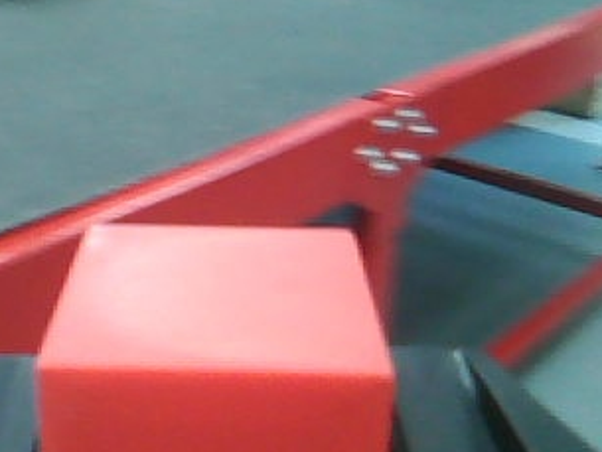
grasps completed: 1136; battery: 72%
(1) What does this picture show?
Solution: A close-up of a red block at the bottom of the view, with a red beam joined by silver bolts running behind it.
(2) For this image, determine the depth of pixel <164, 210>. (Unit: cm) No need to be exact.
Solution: 81 centimetres
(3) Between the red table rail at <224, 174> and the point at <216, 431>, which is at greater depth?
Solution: The red table rail
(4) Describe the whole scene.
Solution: A smooth red block fills the lower part of the view, with dark parts on either side of it. Behind it, a red beam with a cluster of silver bolts slopes up to the right, along the edge of a grey-green surface. More bars and a bluish area can be seen blurrily below the beam on the right.
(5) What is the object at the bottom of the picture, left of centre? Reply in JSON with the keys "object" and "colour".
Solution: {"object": "block", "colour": "red"}
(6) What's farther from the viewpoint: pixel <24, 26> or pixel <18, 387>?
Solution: Pixel <24, 26>
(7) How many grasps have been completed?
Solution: 1136 grasps have been completed.
